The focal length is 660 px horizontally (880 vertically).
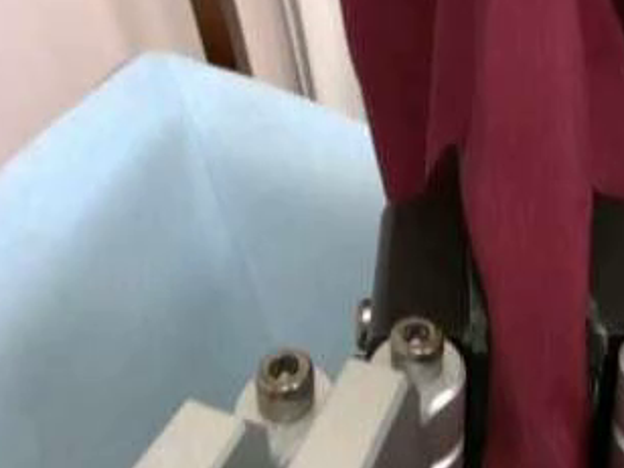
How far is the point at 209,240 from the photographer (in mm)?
660

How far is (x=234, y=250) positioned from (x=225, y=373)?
0.302 ft

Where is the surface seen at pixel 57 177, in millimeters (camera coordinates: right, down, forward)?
(-199, -35, 573)

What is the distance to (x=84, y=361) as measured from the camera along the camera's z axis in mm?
547

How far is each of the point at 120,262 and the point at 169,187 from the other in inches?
2.91

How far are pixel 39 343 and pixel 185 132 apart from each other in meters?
0.198

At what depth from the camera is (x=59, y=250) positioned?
21.57 inches

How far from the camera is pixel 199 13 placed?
0.740 m

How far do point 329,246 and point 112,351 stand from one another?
20.1 centimetres

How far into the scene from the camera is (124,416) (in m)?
0.580

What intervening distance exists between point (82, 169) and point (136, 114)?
7.0 cm

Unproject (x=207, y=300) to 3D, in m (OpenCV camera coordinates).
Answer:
(-0.095, 0.047, 0.660)

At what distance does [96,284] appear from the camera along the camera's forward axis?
22.16 inches

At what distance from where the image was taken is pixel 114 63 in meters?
0.819

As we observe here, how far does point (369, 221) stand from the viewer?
2.039 ft

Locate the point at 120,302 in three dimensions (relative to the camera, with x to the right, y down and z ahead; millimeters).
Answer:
(-152, 41, 578)

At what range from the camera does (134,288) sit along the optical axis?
0.590 metres
